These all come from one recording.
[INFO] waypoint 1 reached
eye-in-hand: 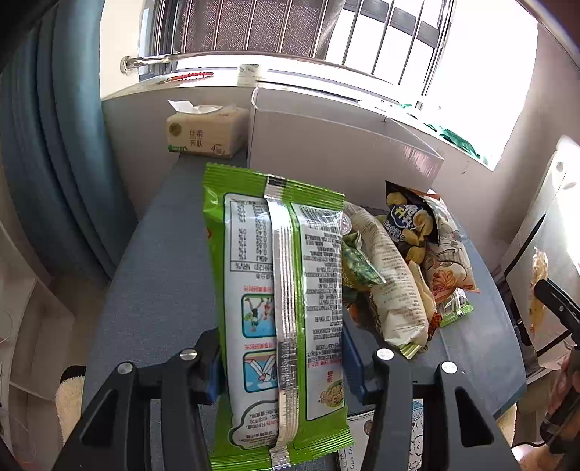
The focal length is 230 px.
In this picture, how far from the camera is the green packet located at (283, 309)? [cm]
8.3 cm.
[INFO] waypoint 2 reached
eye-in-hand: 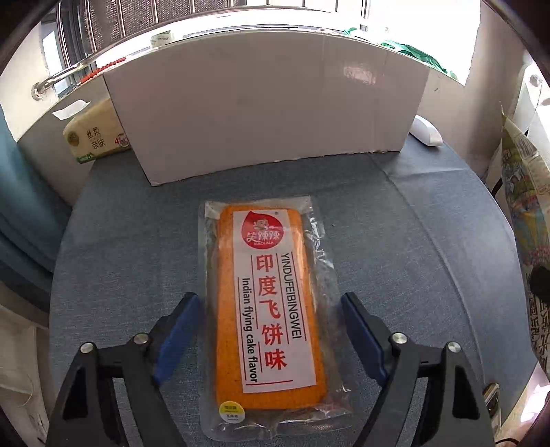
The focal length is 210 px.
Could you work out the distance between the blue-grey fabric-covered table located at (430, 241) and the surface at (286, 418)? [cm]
16.9 cm.
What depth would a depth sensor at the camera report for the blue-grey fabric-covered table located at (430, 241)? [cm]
14.3 cm.
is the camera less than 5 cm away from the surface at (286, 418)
Nope.
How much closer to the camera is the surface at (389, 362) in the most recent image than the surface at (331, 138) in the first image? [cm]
20.4 cm.
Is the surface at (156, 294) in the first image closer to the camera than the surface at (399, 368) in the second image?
Nope.
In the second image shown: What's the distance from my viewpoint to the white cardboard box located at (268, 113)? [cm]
14.5 cm.
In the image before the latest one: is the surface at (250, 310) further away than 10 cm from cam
Nope.
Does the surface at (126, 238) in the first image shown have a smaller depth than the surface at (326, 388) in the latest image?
Nope.
